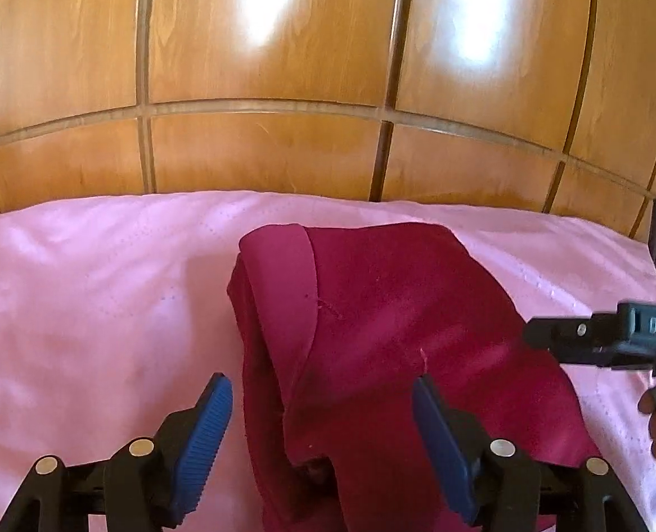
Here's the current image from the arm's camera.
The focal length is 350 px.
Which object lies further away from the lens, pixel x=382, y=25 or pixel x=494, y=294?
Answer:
pixel x=382, y=25
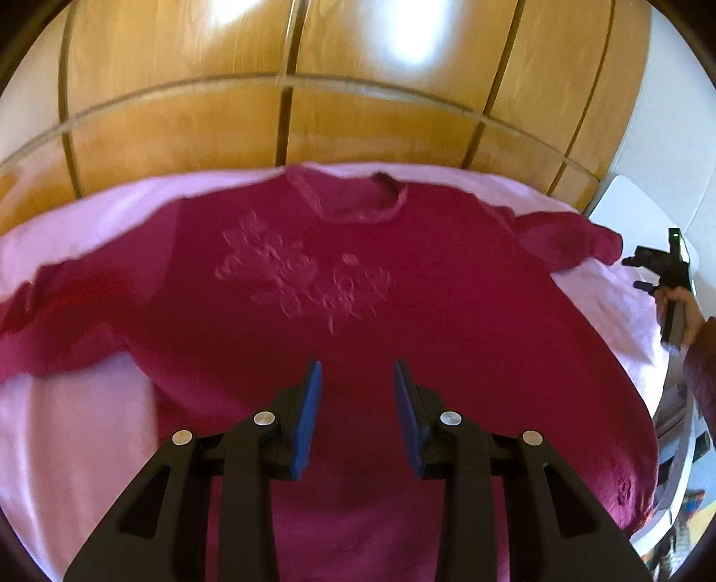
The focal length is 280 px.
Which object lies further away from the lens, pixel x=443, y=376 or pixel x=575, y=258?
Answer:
pixel x=575, y=258
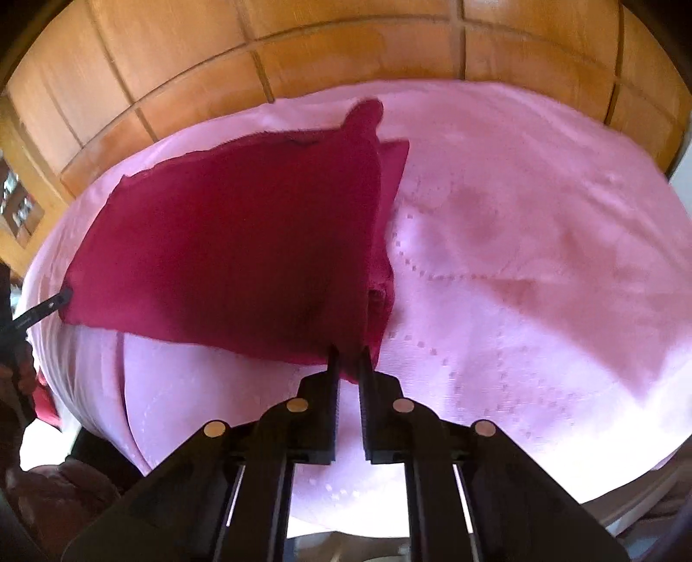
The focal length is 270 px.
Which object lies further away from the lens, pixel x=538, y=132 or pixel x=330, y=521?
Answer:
pixel x=538, y=132
